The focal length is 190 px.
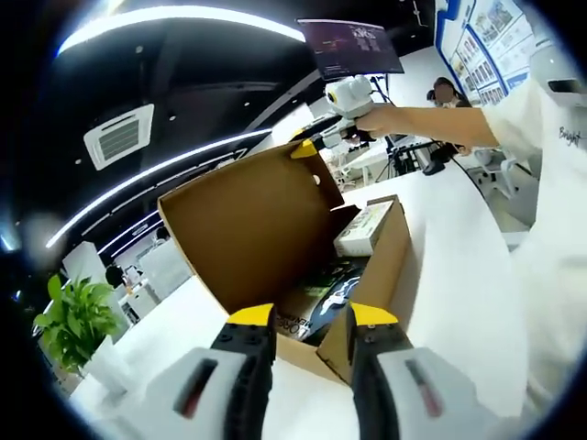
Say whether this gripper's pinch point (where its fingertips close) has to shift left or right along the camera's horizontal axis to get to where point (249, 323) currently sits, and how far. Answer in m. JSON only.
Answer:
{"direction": "left", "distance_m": 0.027}

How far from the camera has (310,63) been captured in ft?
9.413

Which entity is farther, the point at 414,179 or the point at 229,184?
the point at 414,179

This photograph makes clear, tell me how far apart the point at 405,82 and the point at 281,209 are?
4669 millimetres

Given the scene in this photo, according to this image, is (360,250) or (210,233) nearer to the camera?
(210,233)

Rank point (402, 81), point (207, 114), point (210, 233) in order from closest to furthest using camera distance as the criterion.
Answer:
point (210, 233)
point (207, 114)
point (402, 81)

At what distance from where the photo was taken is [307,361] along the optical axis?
5.86 inches

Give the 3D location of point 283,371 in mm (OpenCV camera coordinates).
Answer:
(-31, 196, 196)

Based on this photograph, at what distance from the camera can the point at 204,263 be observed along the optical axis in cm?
20.7

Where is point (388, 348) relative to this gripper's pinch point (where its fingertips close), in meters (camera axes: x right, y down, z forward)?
(0.035, 0.001, -0.063)

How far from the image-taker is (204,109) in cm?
252.2

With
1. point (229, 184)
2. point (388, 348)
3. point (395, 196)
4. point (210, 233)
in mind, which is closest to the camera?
point (388, 348)

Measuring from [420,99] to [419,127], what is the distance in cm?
437.6

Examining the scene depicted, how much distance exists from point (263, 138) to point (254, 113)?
174.3cm

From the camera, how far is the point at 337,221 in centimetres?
40.5

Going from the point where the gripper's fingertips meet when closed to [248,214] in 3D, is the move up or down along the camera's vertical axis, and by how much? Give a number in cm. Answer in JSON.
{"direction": "up", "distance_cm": 6.1}

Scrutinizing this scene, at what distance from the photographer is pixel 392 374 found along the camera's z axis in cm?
4.5

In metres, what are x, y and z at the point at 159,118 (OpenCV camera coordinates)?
(-2.136, -1.491, 1.841)

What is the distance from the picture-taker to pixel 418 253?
0.941 feet

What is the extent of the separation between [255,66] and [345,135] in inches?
121.88

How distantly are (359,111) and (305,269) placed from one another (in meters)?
0.297

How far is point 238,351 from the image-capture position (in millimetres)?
61

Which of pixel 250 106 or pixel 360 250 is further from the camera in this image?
pixel 250 106

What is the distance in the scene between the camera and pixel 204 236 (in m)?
0.213

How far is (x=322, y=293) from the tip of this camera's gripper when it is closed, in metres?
0.100

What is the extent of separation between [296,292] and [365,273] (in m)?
0.109

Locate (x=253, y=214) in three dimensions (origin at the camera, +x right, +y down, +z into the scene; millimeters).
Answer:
(-78, -12, 272)
